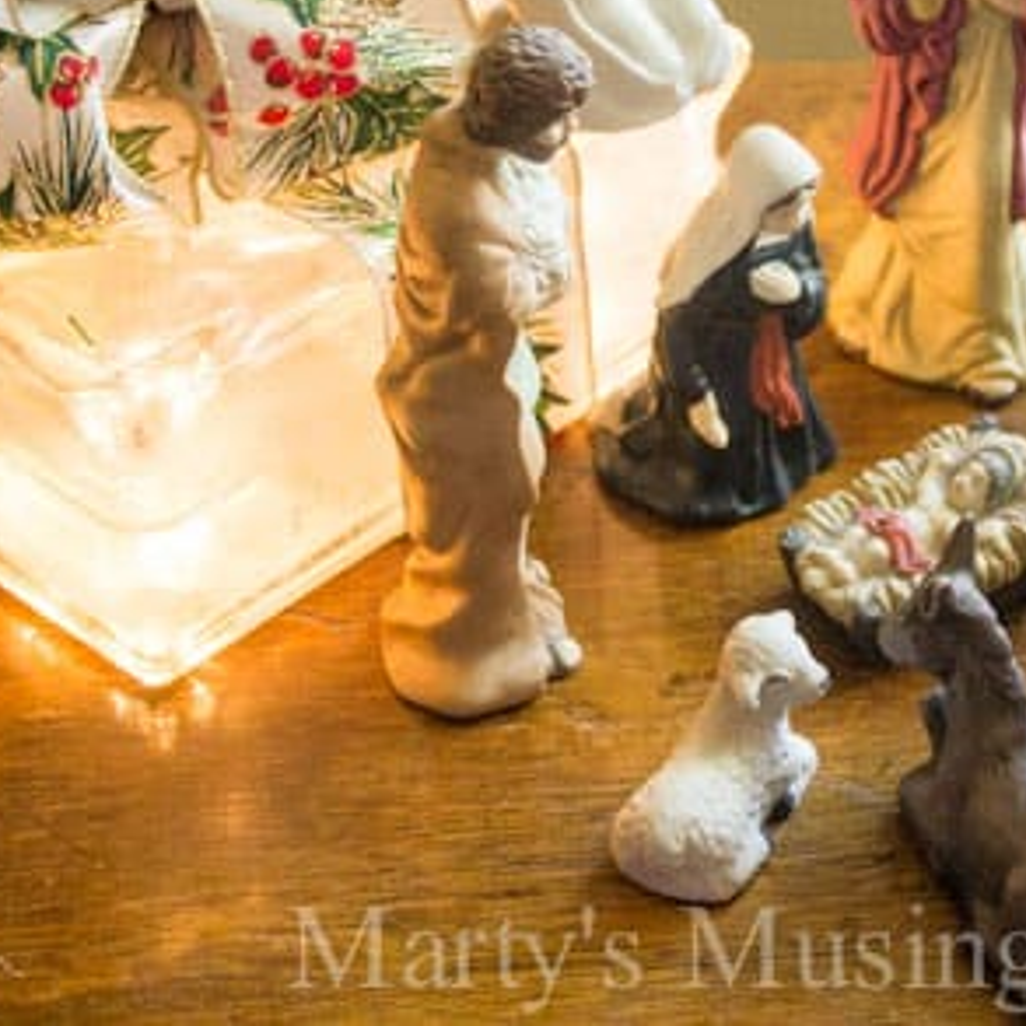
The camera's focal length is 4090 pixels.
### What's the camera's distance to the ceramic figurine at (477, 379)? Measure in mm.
937mm.

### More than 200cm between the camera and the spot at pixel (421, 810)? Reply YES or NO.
NO.

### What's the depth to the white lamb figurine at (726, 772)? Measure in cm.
92.3cm.

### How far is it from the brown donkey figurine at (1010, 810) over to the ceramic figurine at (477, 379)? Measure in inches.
6.2in.

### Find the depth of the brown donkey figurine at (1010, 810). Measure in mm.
900mm.

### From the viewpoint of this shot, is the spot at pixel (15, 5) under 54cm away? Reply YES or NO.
NO.

